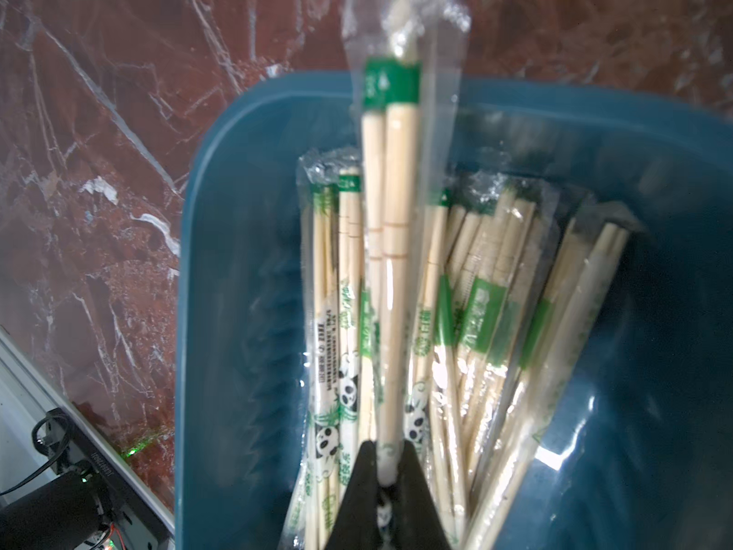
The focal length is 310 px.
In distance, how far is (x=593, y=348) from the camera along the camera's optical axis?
0.108 m

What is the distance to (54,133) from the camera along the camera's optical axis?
27.7 cm

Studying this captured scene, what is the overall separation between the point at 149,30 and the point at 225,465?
243 mm

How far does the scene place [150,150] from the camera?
0.220 m

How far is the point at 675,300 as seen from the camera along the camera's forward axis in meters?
0.085

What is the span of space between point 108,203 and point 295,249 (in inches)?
8.03

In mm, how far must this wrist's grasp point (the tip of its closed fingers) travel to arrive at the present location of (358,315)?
51

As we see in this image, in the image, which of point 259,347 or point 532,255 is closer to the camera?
point 532,255

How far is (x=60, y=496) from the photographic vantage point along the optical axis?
0.299 meters

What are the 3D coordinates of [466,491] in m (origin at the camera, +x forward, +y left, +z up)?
(0.126, -0.042, -0.084)

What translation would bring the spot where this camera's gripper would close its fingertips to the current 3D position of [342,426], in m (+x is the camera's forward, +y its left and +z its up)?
(0.050, 0.017, -0.015)

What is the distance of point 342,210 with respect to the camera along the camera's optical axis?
124 mm

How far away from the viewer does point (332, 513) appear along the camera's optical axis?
6.6 cm

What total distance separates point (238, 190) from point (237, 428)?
0.102 m

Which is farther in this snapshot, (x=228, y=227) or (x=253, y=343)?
(x=253, y=343)

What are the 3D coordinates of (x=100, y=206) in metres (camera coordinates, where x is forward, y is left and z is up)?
(0.260, 0.211, 0.051)

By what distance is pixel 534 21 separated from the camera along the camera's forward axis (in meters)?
0.107

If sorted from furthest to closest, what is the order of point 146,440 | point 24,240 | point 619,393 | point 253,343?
point 24,240, point 146,440, point 253,343, point 619,393

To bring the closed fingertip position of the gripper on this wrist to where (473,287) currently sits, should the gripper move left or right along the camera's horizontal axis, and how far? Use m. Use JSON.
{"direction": "right", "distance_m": 0.036}

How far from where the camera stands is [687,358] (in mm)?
79

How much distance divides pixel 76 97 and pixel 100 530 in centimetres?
36.1

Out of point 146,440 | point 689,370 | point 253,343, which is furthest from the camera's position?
point 146,440

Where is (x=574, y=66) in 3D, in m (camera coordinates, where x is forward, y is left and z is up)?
(0.104, -0.073, 0.068)

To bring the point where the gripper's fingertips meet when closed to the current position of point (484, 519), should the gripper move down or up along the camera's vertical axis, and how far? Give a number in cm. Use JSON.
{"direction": "down", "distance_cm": 4.2}

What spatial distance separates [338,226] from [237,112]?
0.052 m

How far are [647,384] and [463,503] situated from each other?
8.1cm

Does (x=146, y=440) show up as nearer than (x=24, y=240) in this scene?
Yes
